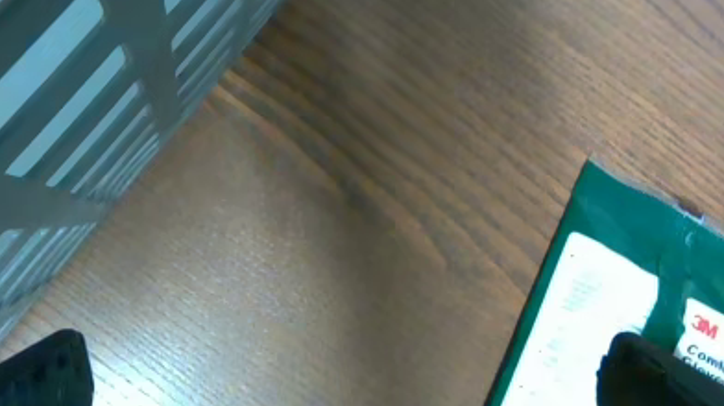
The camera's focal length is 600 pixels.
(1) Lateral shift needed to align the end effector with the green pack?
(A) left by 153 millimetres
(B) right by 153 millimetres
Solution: (B)
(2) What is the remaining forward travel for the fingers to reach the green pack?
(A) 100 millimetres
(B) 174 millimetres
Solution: (B)
